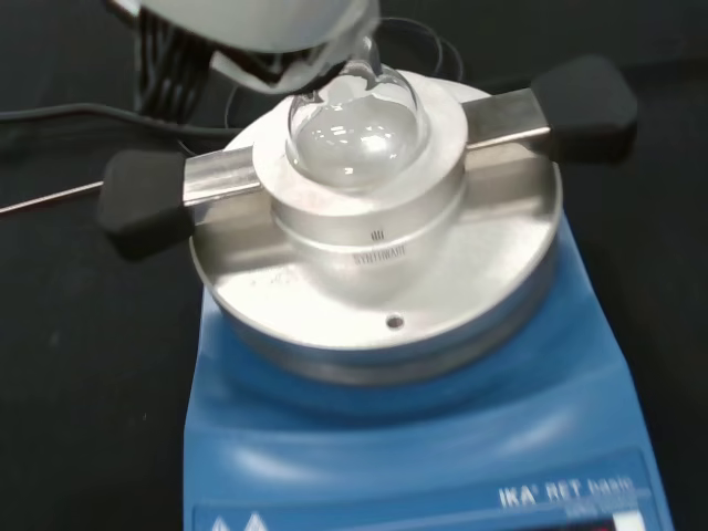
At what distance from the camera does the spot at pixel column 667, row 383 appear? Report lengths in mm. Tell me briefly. Around 297 mm.
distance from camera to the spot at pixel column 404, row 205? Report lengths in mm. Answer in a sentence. The depth is 225 mm.
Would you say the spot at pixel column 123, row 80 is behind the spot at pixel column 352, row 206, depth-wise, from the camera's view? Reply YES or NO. YES
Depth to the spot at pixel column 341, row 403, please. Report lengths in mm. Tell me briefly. About 264 mm.
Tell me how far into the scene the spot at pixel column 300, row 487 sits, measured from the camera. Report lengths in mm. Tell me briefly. Depth: 247 mm.
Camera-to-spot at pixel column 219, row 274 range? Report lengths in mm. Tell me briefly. 263 mm from the camera.
